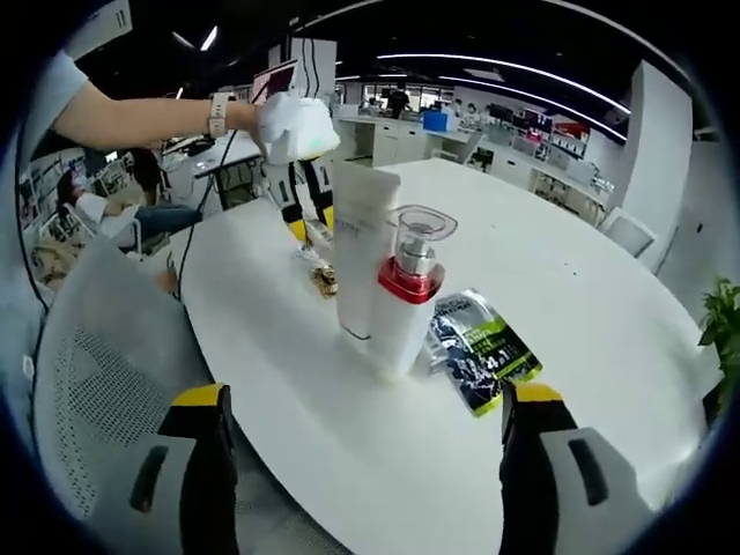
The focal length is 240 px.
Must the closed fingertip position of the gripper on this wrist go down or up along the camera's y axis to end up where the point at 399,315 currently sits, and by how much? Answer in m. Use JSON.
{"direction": "up", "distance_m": 0.030}

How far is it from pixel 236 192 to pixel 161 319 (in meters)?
2.633

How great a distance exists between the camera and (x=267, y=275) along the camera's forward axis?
0.340m

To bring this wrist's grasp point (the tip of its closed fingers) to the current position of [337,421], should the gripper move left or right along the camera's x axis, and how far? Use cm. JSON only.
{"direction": "left", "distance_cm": 3.9}

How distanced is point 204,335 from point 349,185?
0.251 metres

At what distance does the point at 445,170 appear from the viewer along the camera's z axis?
87.6 centimetres

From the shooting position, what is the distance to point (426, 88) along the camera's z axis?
4.229 metres

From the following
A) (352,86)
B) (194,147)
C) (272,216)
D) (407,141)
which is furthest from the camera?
(352,86)

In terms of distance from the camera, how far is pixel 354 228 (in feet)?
0.554

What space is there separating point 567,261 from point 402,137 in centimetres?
255.0

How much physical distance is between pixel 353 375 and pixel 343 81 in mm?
6040

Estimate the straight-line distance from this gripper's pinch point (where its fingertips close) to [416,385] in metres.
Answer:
0.117

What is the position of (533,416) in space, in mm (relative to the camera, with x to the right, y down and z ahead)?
(59, 50, 61)

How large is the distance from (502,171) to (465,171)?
4.487 ft

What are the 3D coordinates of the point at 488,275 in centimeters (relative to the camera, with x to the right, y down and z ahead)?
(19.8, -0.3, 36.6)

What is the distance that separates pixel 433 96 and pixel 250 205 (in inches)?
221.88

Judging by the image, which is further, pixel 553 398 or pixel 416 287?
pixel 416 287

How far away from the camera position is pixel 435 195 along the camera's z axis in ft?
2.053

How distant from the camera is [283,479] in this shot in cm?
14.2

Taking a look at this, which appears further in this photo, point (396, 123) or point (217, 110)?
point (396, 123)

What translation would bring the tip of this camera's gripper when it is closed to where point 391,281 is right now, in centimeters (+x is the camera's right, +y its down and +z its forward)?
(0.4, -5.3, 2.6)

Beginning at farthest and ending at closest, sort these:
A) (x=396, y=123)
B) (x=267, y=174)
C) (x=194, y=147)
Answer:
1. (x=396, y=123)
2. (x=194, y=147)
3. (x=267, y=174)

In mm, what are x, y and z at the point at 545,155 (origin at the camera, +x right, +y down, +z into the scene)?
(3101, -2136, 3009)

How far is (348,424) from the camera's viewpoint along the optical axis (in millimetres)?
190

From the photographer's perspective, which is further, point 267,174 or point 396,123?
point 396,123

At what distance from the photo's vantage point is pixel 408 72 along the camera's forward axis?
396.2 cm

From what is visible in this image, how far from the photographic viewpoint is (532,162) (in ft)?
6.010
